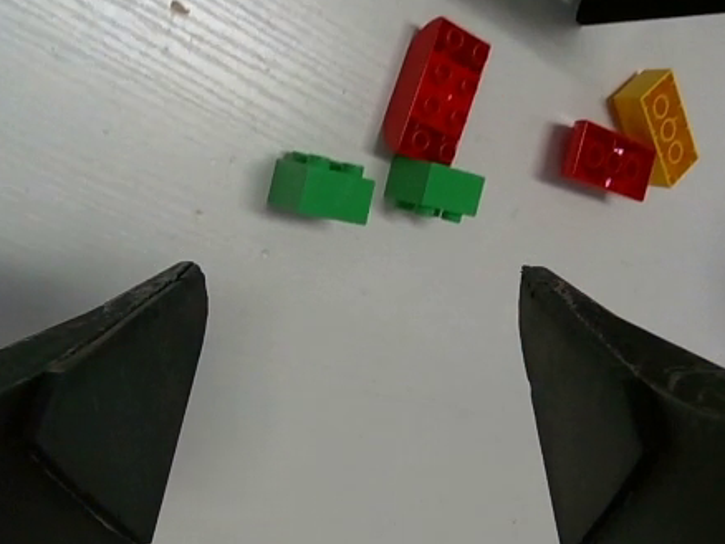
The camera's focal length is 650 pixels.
In a NumPy image array indexed as img[row, col] with row 0 at the top, is the row index of the green lego at pixel (x=320, y=187) smaller than that of the tiny yellow brick at pixel (x=648, y=104)?
No

If this photo were converted to a disparity image with closer points shown lighter, which would be lighter, the tiny yellow brick at pixel (x=648, y=104) or the green lego at pixel (x=320, y=187)?
The green lego

Splitting the image with a vertical line between the tiny yellow brick at pixel (x=648, y=104) and the green lego at pixel (x=320, y=187), is the tiny yellow brick at pixel (x=648, y=104) in the left or right part?
Right

If you extend the line from the green lego at pixel (x=320, y=187) through the tiny yellow brick at pixel (x=648, y=104) beyond the tiny yellow brick at pixel (x=648, y=104), does it keep heading left or right horizontally?
Right

If a waterline drawn on the image rose steadily from its bottom edge, which of the tiny yellow brick at pixel (x=648, y=104) or the green lego at pixel (x=320, y=187) would it reach last?
The tiny yellow brick

